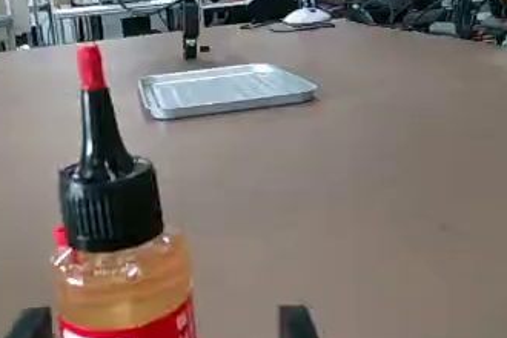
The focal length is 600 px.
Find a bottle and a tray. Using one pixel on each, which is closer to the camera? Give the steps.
Bottle: pixel (123, 277), depth ≈ 12.8 cm
Tray: pixel (238, 97), depth ≈ 69.7 cm
Comparison: 12.8 < 69.7
Answer: bottle
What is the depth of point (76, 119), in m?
0.702
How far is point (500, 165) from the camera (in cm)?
41.2
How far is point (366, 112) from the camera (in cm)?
59.9
